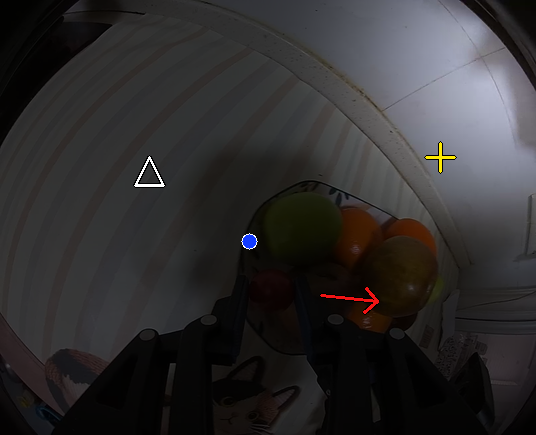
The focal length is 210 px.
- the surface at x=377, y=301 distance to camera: 12.4 centimetres
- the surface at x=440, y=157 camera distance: 23.0 centimetres
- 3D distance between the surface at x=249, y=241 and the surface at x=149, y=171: 10.7 centimetres
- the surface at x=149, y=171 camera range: 15.0 centimetres
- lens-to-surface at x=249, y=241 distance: 15.0 centimetres
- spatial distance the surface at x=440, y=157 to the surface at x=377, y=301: 27.7 centimetres
